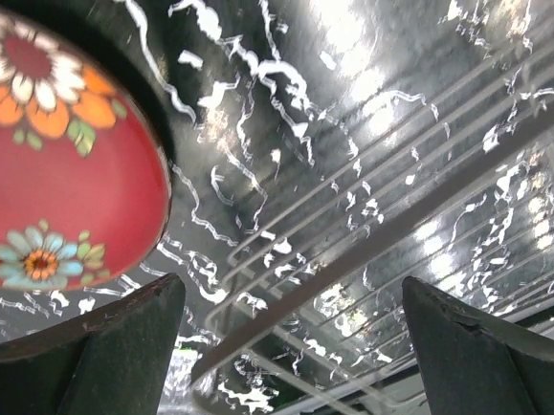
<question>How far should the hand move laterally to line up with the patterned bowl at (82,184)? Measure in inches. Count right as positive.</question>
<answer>-4.7</answer>
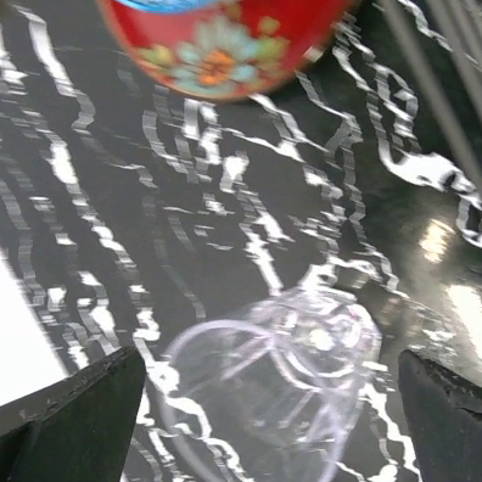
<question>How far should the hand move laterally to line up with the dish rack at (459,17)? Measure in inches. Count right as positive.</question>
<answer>+3.0</answer>
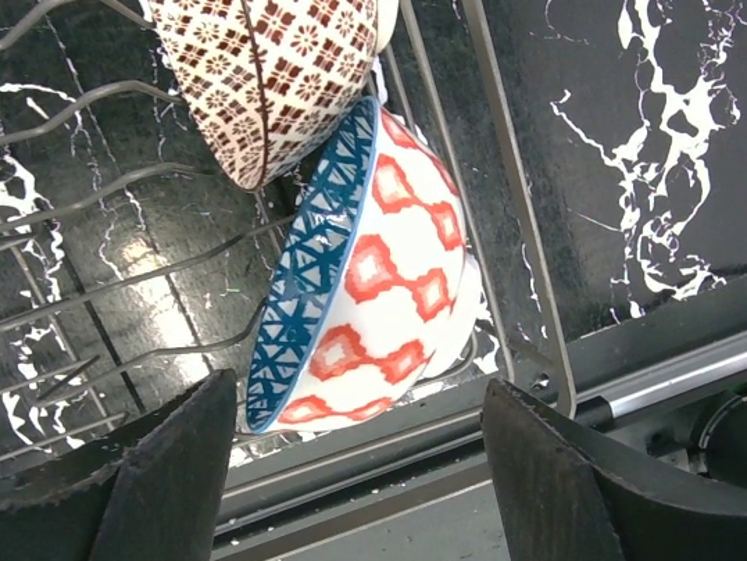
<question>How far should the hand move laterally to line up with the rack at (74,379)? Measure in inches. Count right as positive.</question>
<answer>-5.8</answer>
